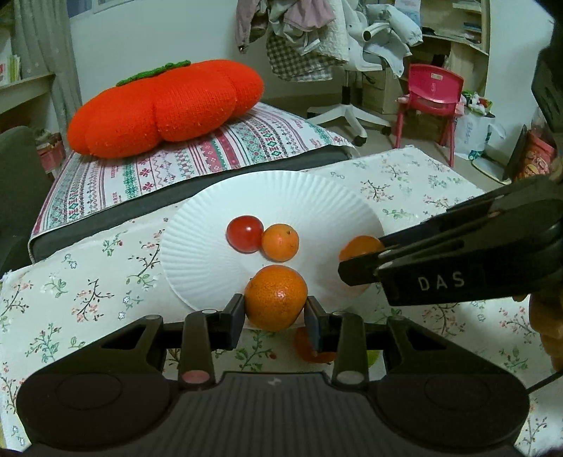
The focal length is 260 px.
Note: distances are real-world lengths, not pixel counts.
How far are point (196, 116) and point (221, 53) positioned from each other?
1607mm

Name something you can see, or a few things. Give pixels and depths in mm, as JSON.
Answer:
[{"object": "paper plate", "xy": [197, 252], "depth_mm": 246}, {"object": "mandarin", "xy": [275, 297], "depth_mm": 137}]

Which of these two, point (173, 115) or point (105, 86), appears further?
point (105, 86)

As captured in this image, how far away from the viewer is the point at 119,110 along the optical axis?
0.925 ft

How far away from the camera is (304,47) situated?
83.8 cm

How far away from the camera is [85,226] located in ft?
0.933

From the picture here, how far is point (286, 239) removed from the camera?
0.246 metres

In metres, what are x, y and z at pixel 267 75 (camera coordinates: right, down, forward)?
(-0.045, -1.217, 1.652)

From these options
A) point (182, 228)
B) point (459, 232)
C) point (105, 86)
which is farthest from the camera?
point (105, 86)

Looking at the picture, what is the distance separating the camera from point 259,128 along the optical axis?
0.397m

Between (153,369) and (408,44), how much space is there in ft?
4.631

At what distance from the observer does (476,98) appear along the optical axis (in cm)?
97.3

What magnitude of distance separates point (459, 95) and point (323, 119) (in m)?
0.785

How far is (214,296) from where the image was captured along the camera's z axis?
0.661 ft

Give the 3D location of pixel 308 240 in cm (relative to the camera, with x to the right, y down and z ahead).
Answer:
(3.6, 0.0, 27.6)

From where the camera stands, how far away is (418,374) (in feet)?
0.184

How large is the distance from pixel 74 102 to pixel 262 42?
1342 mm

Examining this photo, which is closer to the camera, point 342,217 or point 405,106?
point 342,217
